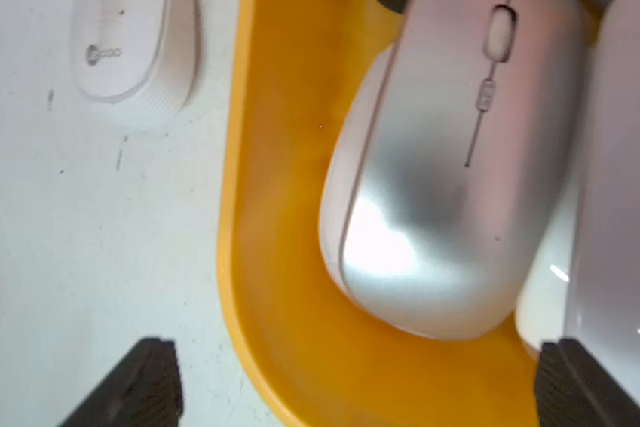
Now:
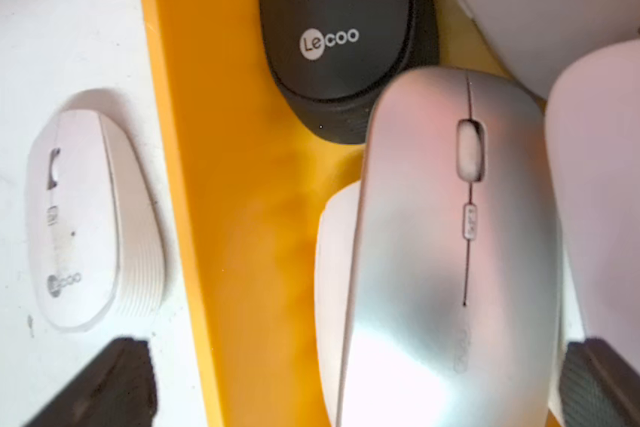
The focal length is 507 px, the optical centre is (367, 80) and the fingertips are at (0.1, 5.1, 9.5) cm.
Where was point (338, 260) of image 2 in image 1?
[365, 102]
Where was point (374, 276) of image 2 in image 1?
[390, 123]
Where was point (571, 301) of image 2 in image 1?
[576, 180]
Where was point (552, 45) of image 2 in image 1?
out of view
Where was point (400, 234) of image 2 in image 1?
[420, 90]
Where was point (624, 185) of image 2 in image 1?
out of view
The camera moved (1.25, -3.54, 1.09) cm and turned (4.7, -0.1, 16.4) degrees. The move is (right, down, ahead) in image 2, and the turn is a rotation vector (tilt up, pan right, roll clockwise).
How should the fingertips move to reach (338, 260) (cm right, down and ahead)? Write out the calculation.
Match in image 1: (365, 102)
Lens distortion: small, but non-square pixels can throw off triangulation
Depth by eye ≈ 16.7 cm
Right of the camera ≈ -1.0 cm
Down from the camera ≈ 5.5 cm
From the fingertips = (right, down, depth) - fingertips = (-1.0, 5.5, 16.7) - (0.1, 5.1, 9.5) = (-1.1, 0.4, 7.2) cm
If I closed now, would that point be between the fingertips? no
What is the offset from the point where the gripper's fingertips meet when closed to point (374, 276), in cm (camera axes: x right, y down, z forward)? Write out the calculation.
Match in image 1: (390, 123)
Lens distortion: small, but non-square pixels can throw off triangulation
Depth by eye ≈ 13.7 cm
Right of the camera ≈ 0.2 cm
Down from the camera ≈ 4.9 cm
From the fingertips = (right, down, depth) - fingertips = (0.2, 4.9, 13.7) - (0.1, 5.1, 9.5) = (0.1, -0.2, 4.2) cm
If I closed now, would that point be between the fingertips? no
